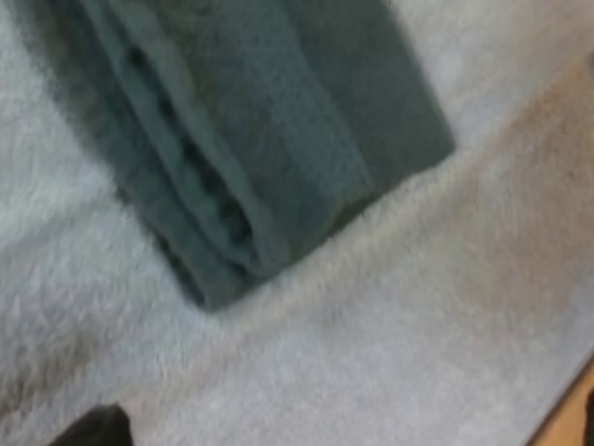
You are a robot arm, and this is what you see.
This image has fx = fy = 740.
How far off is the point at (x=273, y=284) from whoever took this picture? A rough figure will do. Close to 29 cm.
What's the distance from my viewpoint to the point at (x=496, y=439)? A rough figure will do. Roughly 35 cm from the viewpoint.
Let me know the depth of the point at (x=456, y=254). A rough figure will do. 35 cm from the camera.
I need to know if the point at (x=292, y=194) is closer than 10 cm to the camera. No.
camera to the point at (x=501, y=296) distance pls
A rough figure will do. That's 37 cm.
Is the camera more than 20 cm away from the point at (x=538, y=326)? Yes.
